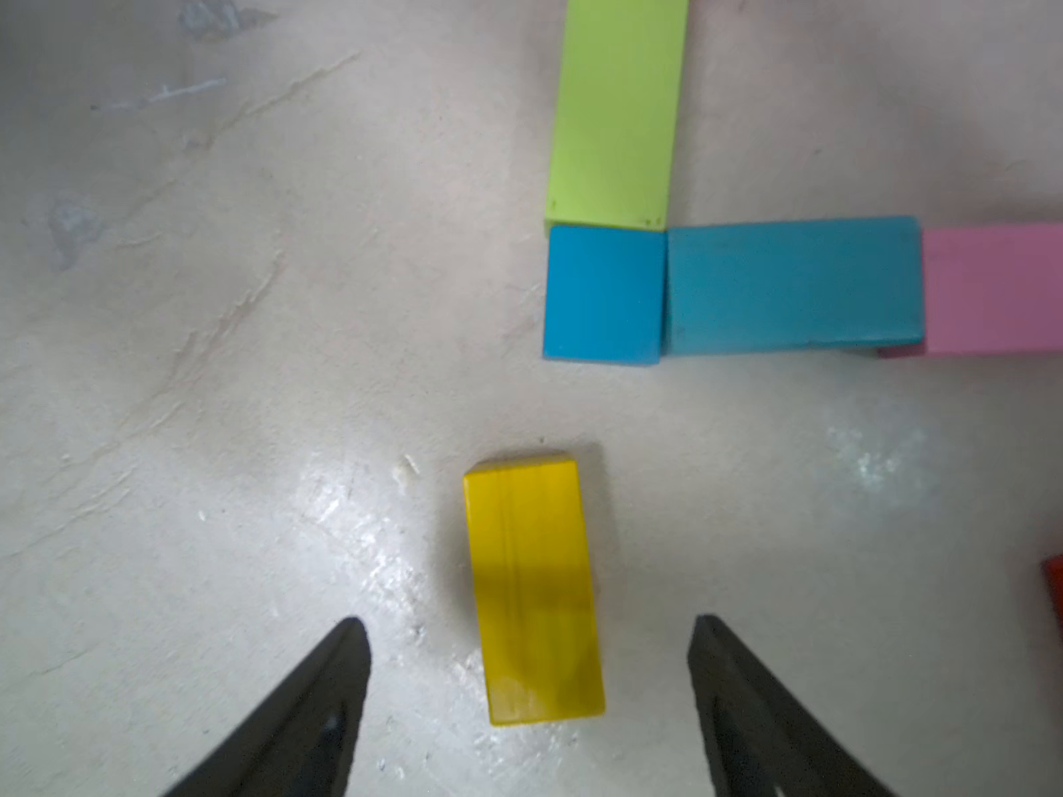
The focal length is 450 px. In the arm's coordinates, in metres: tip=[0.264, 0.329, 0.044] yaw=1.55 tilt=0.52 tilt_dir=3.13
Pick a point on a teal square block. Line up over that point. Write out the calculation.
Teal square block: at (602, 293)
Where the gripper would land: (533, 615)
Error right in the image ≈ 0.017 m
Error up in the image ≈ 0.075 m
Image right, in the arm's axes = (cos(yaw), sin(yaw)) = (cos(1.55), sin(1.55)) = (0.021, 1.000)
Image up, in the arm's axes = (-sin(yaw), cos(yaw)) = (-1.000, 0.021)
Move = error right × image right + error up × image up = 0.017 × (0.021, 1.000) + 0.075 × (-1.000, 0.021) = (-0.075, 0.019) m
New position = tip + move = (0.264, 0.329) + (-0.075, 0.019) = (0.189, 0.348) m
Length of the move = √((-0.075)² + 0.019²) = 0.077 m
Lined up before the move (within 0.02 m)? 0.077 ≥ 0.02, so no
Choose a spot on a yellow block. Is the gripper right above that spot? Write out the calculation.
Yellow block: at (531, 586)
Where the gripper would land: (533, 615)
Error right in the image ≈ 0.000 m
Error up in the image ≈ 0.007 m
Image right, in the arm's axes = (cos(yaw), sin(yaw)) = (cos(1.55), sin(1.55)) = (0.021, 1.000)
Image up, in the arm's axes = (-sin(yaw), cos(yaw)) = (-1.000, 0.021)
Move = error right × image right + error up × image up = 0.000 × (0.021, 1.000) + 0.007 × (-1.000, 0.021) = (-0.007, 0.000) m
New position = tip + move = (0.264, 0.329) + (-0.007, 0.000) = (0.257, 0.329) m
Length of the move = √((-0.007)² + 0.000²) = 0.007 m
Lined up (within 0.02 m)? 0.007 < 0.02, so yes
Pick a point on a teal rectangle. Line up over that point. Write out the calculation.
Teal rectangle: at (791, 287)
Where the gripper would land: (533, 615)
Error right in the image ≈ 0.063 m
Error up in the image ≈ 0.076 m
Image right, in the arm's axes = (cos(yaw), sin(yaw)) = (cos(1.55), sin(1.55)) = (0.021, 1.000)
Image up, in the arm's axes = (-sin(yaw), cos(yaw)) = (-1.000, 0.021)
Move = error right × image right + error up × image up = 0.063 × (0.021, 1.000) + 0.076 × (-1.000, 0.021) = (-0.075, 0.065) m
New position = tip + move = (0.264, 0.329) + (-0.075, 0.065) = (0.189, 0.394) m
Length of the move = √((-0.075)² + 0.065²) = 0.099 m
Lined up before the move (within 0.02 m)? 0.099 ≥ 0.02, so no
